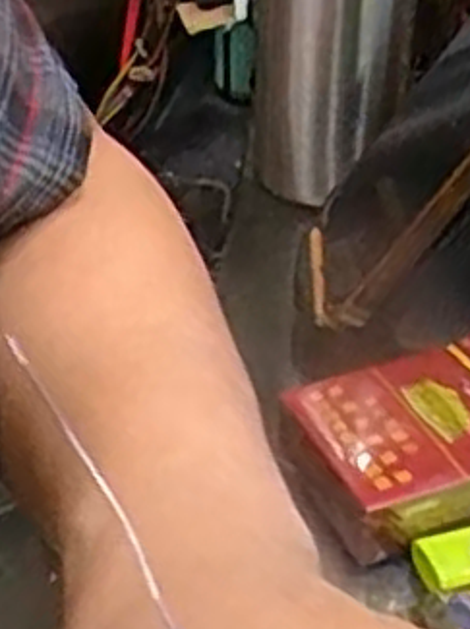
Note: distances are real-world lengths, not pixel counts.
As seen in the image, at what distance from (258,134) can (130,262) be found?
17.3 centimetres

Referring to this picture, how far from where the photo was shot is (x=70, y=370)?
31.7cm

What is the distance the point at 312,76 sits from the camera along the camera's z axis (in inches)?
18.94

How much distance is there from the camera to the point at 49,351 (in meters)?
0.325

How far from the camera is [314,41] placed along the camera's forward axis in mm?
475

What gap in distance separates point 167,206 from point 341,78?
0.116 metres

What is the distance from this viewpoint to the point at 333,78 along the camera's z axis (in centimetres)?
48.7

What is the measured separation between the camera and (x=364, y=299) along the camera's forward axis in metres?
0.383

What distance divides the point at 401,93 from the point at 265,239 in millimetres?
86

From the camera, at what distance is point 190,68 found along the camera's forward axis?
2.830 feet

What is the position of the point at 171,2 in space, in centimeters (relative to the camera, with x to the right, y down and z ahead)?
(-4.1, -19.8, 74.0)

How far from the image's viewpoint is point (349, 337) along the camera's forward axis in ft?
1.317

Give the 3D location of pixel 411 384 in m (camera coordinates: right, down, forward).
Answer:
(0.054, 0.021, 0.366)

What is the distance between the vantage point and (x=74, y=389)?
311 mm

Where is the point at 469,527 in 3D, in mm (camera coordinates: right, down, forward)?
(66, 60, 334)
